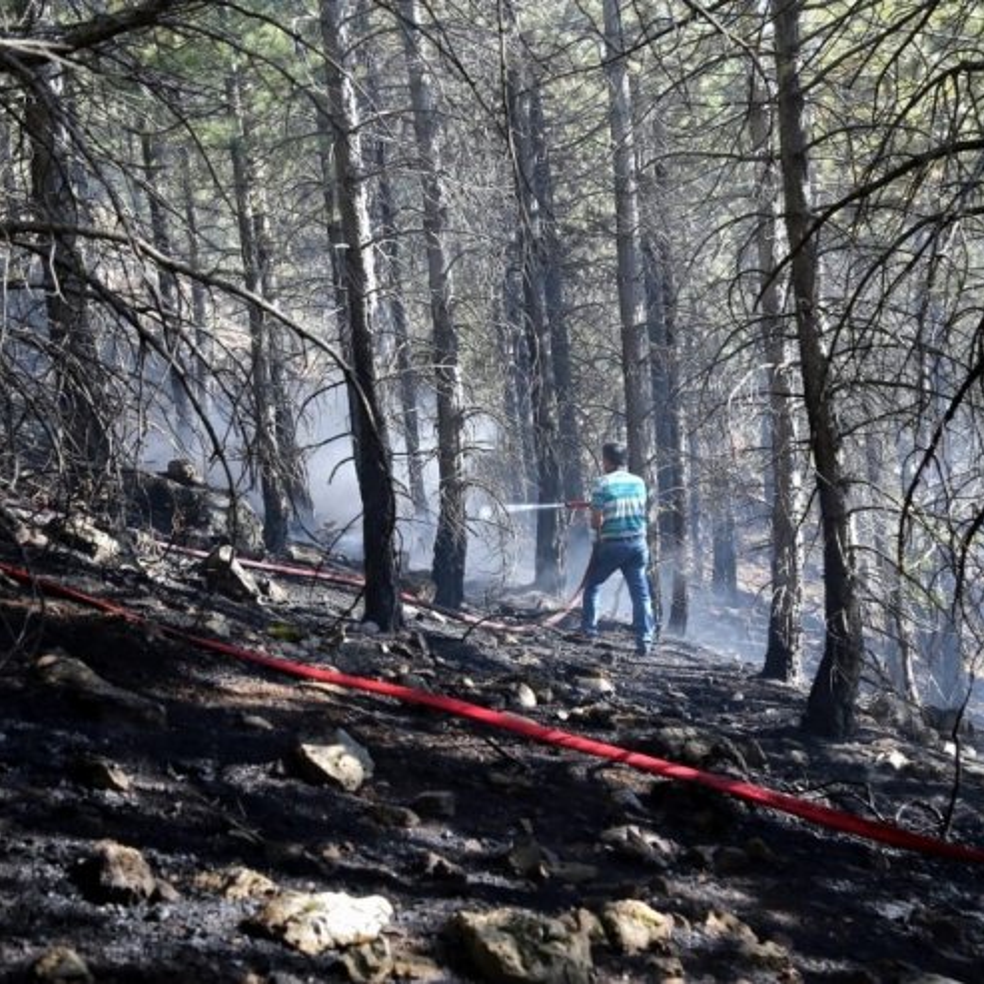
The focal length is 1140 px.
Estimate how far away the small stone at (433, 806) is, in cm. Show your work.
Edges: (410, 802), (456, 805)
Real size ≈ 17.5 cm
Size in the image = sqrt((456 - 410)^2 + (805 - 802)^2) = 46 px
Depth = focal length * real size / size in the image = 1140 * 17.5 / 46 = 433.7 cm
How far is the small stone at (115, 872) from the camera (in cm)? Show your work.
Edges: (71, 873), (156, 873)
Real size ≈ 23.4 cm
Size in the image = 156 - 71 = 85 px
Depth = focal length * real size / size in the image = 1140 * 23.4 / 85 = 313.8 cm
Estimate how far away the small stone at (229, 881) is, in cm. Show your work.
Edges: (191, 885), (278, 885)
Real size ≈ 25.3 cm
Size in the image = 278 - 191 = 87 px
Depth = focal length * real size / size in the image = 1140 * 25.3 / 87 = 331.5 cm
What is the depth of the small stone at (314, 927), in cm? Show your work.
Edges: (251, 920), (391, 924)
Real size ≈ 38.2 cm
Size in the image = sqrt((391 - 251)^2 + (924 - 920)^2) = 140 px
Depth = focal length * real size / size in the image = 1140 * 38.2 / 140 = 311.1 cm
